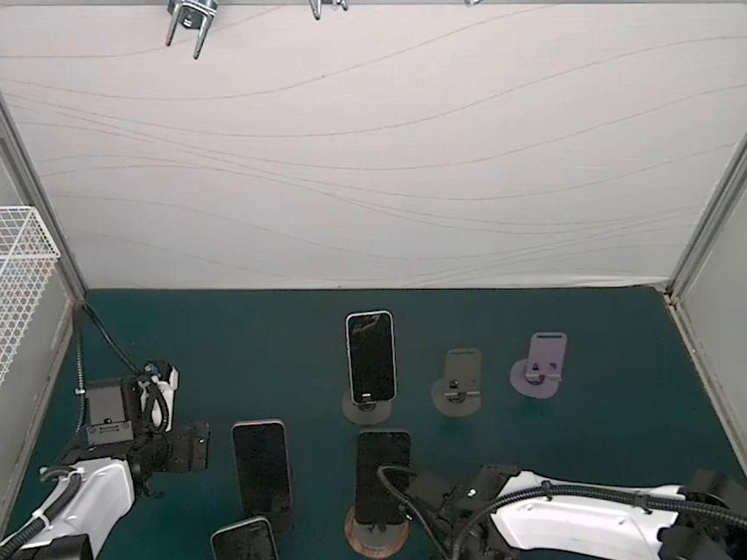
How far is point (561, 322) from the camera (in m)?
1.226
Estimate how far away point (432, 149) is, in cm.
103.3
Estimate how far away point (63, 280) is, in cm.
122.0
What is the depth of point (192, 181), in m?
1.088
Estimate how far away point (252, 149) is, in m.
1.039
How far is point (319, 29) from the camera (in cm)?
89.1
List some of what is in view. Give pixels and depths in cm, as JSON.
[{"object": "wooden round phone stand", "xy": [376, 541], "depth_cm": 91.2}, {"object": "phone on wooden stand", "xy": [383, 465], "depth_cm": 79.6}, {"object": "metal clamp on crossbar", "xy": [194, 6], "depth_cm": 82.0}, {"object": "white round phone stand", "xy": [358, 413], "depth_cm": 106.9}, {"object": "pink phone on black stand", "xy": [265, 487], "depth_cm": 86.9}, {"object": "grey round phone stand", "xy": [456, 393], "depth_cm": 103.9}]
